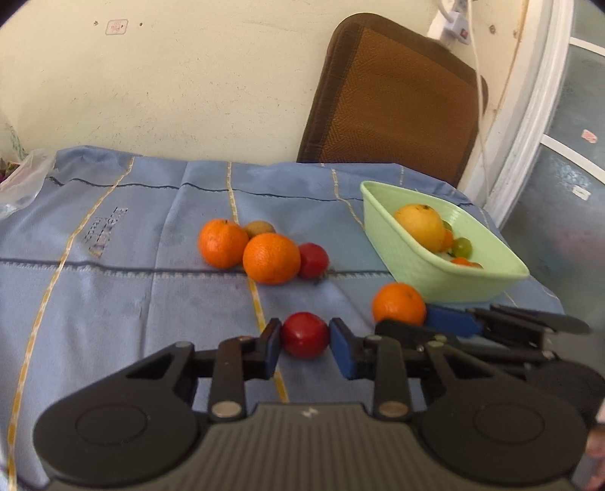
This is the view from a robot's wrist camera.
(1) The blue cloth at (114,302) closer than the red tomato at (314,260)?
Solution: yes
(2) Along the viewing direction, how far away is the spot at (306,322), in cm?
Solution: Maybe 14.3 centimeters.
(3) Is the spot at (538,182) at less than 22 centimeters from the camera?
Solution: no
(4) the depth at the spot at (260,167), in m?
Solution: 0.410 meters, roughly.
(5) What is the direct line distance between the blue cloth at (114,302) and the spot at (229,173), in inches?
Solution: It comes to 10.9 inches.
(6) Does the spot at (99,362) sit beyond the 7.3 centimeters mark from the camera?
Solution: yes
